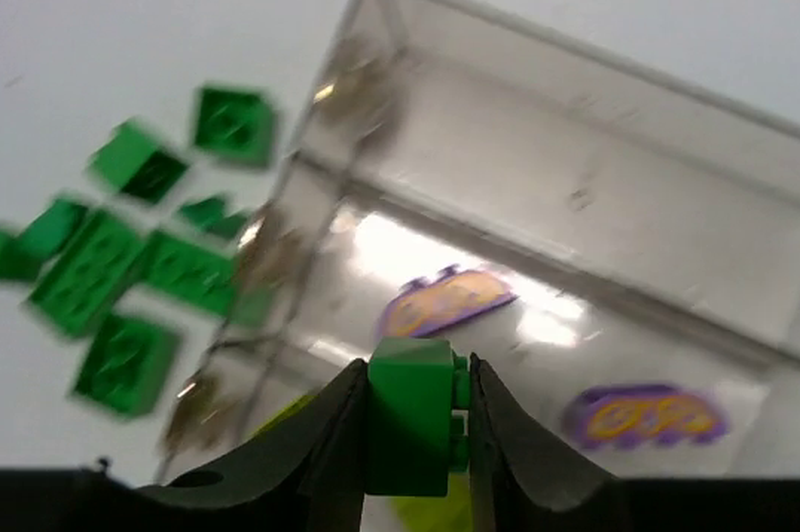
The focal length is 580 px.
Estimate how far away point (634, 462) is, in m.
0.272
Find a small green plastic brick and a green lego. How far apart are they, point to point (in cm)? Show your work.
Small green plastic brick: pixel (125, 367), depth ≈ 27.3 cm
Green lego: pixel (92, 271), depth ≈ 28.7 cm
Gap across the image ≈ 5.3 cm
Depth gap = 28.7 - 27.3 = 1.4 cm
Straight-line distance = √(gap across the image² + depth gap²) = √(5.3² + 1.4²) = 5.5 cm
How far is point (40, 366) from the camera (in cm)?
29.8
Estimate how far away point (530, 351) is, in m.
0.277
